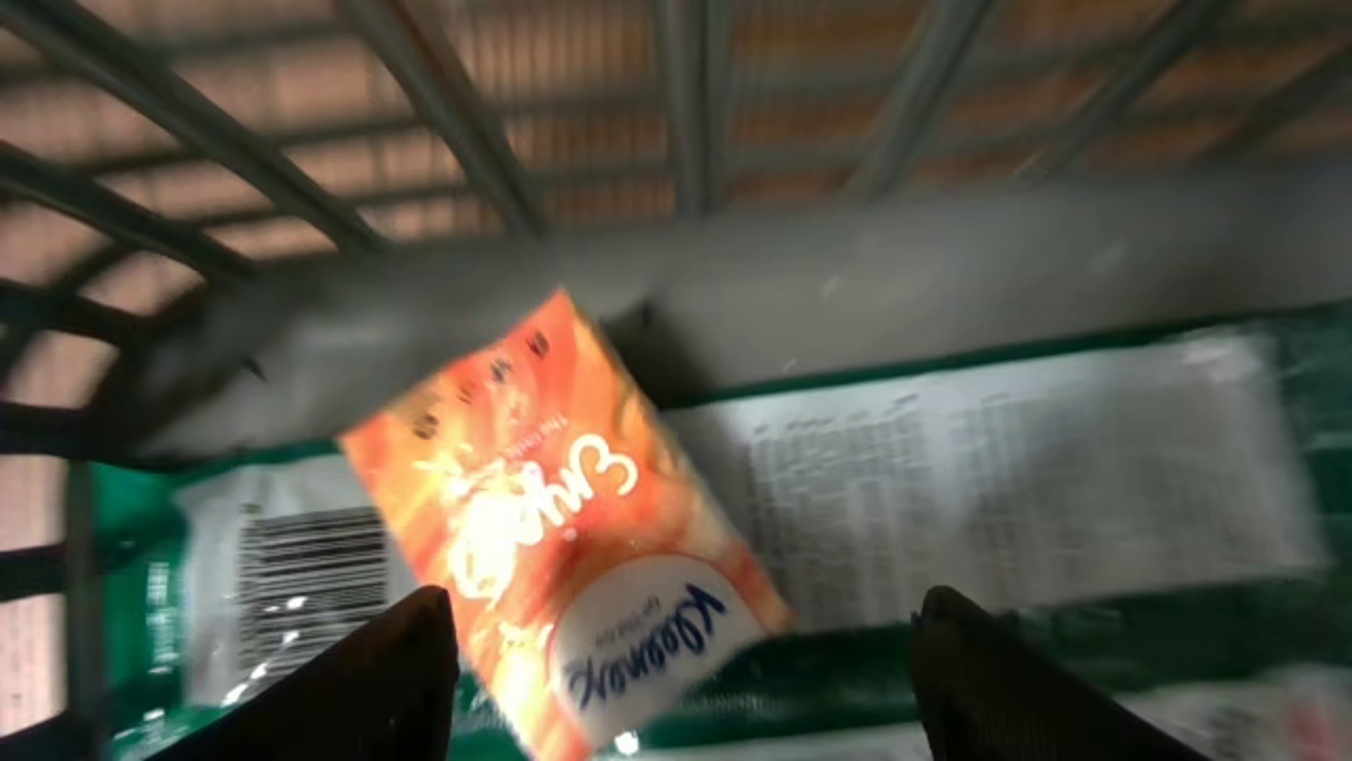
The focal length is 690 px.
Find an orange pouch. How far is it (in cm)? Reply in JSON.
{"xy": [552, 510], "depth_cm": 12.1}
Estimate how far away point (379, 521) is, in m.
0.148
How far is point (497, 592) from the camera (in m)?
0.120
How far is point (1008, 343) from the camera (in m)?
0.154
